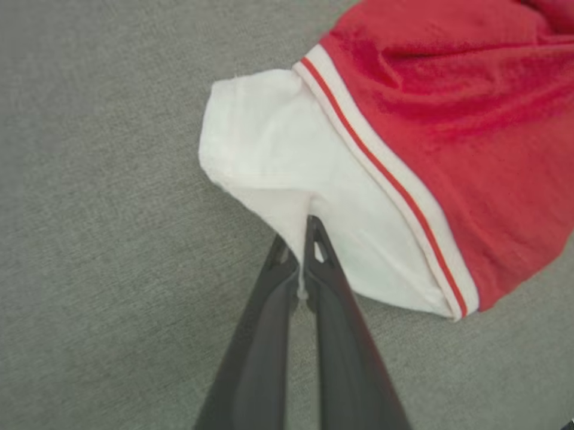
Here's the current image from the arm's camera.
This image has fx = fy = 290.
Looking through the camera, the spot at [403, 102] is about 15.2 centimetres away.
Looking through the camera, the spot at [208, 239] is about 14.4 centimetres away.
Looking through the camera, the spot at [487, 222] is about 14.9 centimetres away.
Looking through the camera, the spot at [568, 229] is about 15.0 centimetres away.
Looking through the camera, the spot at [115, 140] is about 14.4 centimetres away.
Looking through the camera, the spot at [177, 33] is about 15.5 centimetres away.
